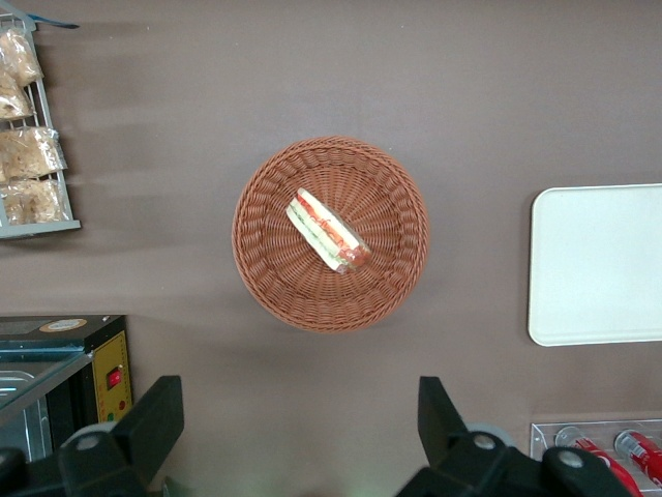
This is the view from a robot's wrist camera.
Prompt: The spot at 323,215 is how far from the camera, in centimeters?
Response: 55.7 cm or so.

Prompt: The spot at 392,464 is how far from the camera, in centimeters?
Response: 69.1 cm or so.

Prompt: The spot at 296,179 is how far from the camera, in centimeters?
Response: 59.7 cm or so.

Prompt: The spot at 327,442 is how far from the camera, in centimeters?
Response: 68.1 cm or so.

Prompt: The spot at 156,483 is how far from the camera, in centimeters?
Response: 68.5 cm or so.

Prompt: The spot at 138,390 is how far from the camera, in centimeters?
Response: 66.8 cm or so.

